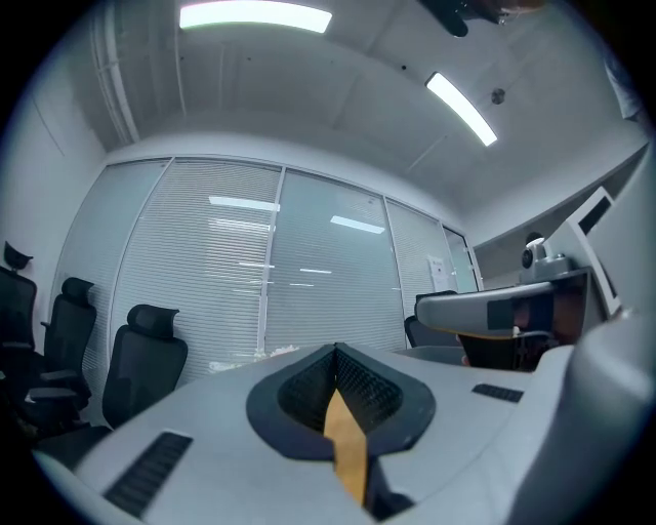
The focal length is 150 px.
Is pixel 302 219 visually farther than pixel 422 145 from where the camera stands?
No

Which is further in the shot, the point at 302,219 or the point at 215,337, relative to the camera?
the point at 302,219

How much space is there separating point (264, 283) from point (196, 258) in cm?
46.5

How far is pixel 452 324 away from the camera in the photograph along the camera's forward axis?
0.302 ft

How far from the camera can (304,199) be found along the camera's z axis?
1209 millimetres

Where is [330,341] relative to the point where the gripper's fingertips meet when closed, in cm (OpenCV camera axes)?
(-0.2, 43.6, 80.6)

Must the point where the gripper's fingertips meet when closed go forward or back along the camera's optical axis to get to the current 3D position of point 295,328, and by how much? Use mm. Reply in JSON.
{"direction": "forward", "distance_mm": 763}

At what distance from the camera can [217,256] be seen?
2.725 ft

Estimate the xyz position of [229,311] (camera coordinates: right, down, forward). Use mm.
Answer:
(-567, 264, 764)

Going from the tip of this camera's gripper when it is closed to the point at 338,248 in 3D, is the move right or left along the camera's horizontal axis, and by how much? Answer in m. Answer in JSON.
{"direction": "right", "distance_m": 0.061}

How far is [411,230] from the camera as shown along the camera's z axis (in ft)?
5.220

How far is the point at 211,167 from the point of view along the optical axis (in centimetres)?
99.0

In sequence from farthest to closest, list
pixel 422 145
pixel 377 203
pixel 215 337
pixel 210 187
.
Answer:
1. pixel 422 145
2. pixel 377 203
3. pixel 210 187
4. pixel 215 337

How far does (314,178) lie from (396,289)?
4.060ft

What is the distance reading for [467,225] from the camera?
2.288m

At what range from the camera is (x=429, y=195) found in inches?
83.10

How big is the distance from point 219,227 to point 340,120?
2.161m

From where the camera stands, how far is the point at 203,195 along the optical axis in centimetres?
90.1

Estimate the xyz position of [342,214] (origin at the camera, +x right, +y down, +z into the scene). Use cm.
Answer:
(11.4, -43.1, 129.6)

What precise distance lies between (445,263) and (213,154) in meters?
2.727

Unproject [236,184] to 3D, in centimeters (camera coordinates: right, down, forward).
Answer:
(-73.5, -63.6, 103.0)

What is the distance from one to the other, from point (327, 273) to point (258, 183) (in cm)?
91.3

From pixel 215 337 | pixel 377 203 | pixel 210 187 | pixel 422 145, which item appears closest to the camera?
pixel 215 337

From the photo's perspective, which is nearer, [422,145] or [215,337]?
[215,337]

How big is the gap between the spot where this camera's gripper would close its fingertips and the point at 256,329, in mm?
858

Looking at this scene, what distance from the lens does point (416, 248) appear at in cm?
151.9

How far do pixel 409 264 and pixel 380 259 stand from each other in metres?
0.354
